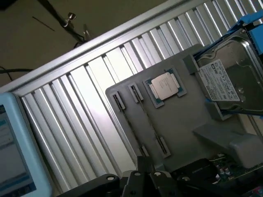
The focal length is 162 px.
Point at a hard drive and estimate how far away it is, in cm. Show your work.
Location: (230, 82)
Edge pixels: (216, 43), (249, 113)
Span in pixels = √((249 - 216)² + (113 - 43)²) = 77 px
True span ≈ 10.0 cm
Depth = focal length × true span / span in pixels = 162 × 10.0 / 77 = 21.0 cm
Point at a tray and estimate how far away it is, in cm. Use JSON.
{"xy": [185, 119], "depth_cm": 30.7}
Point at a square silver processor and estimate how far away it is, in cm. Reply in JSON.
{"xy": [164, 87], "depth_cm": 29.4}
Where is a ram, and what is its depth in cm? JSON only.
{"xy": [148, 119], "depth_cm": 30.7}
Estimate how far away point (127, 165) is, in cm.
31.5
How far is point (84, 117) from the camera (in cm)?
31.7
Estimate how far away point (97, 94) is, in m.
0.32
